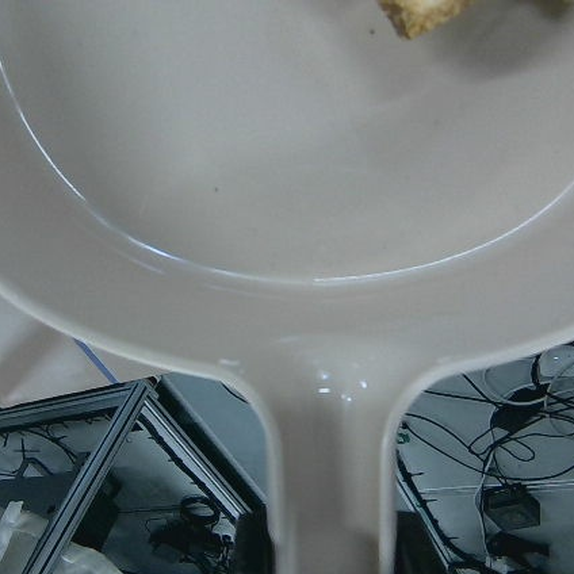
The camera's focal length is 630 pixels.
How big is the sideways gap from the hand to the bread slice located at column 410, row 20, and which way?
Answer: To be in line with the bread slice located at column 410, row 20, the fingertips should slide 22 millimeters to the right.
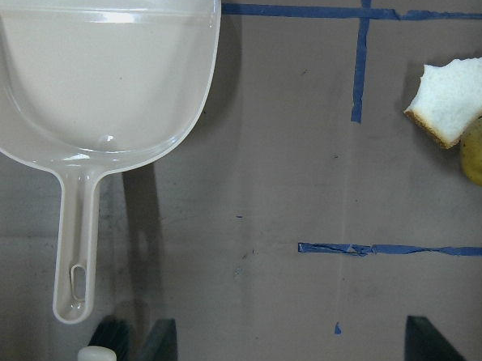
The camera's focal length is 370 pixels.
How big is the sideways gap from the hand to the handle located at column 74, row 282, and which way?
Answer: To be in line with the handle located at column 74, row 282, the fingertips should slide 174 millimeters to the left.
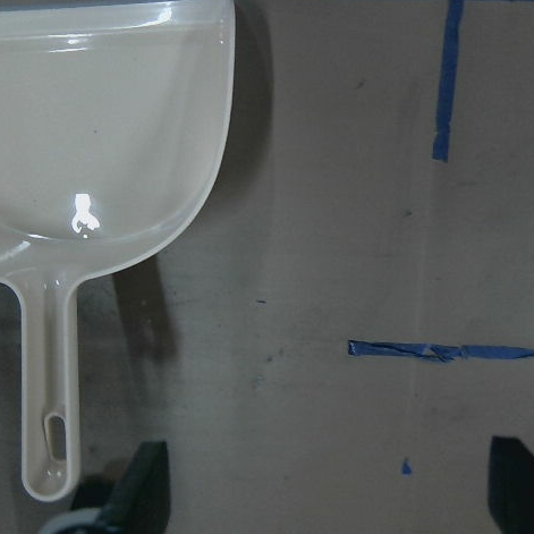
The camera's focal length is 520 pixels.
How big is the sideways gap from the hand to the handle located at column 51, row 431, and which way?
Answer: To be in line with the handle located at column 51, row 431, the fingertips should slide 149 millimeters to the left.
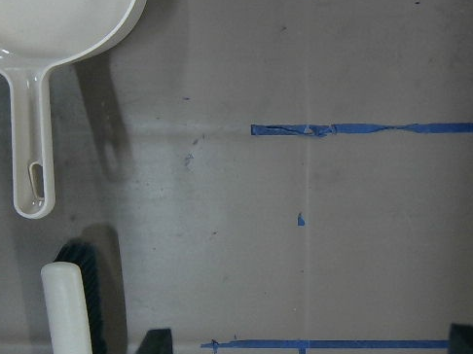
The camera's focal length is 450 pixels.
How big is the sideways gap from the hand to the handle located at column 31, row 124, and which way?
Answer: To be in line with the handle located at column 31, row 124, the fingertips should slide 218 millimeters to the left.
